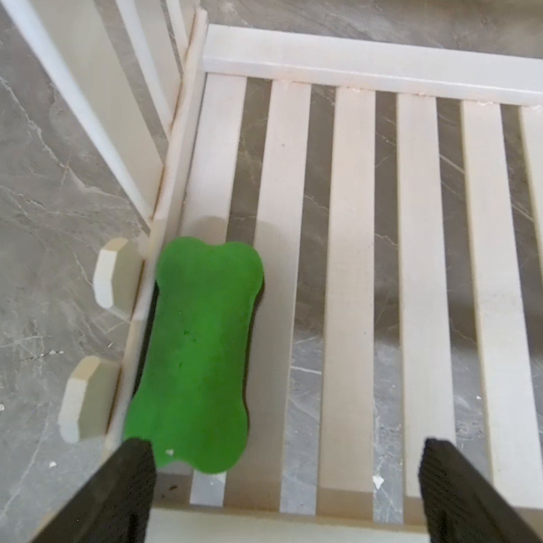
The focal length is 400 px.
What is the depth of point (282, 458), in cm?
14.0
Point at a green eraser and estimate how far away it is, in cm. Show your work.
Position in the image: (189, 407)
Opposite edges: (147, 348), (246, 360)
Apparent size = sqrt((246 - 147)**2 + (360 - 348)**2) = 100 px
Real size ~ 3.3 cm
Depth = focal length * real size / apparent size = 400 * 3.3 / 100 = 13.2 cm
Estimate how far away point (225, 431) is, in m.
0.125
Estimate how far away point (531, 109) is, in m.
0.200
